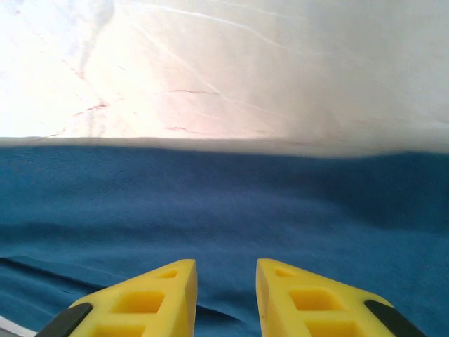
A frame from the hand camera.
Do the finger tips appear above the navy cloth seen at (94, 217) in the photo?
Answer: no
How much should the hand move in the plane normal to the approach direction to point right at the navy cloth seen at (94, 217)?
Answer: left by 77 mm; down by 24 mm
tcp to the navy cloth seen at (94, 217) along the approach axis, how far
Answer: 65 mm
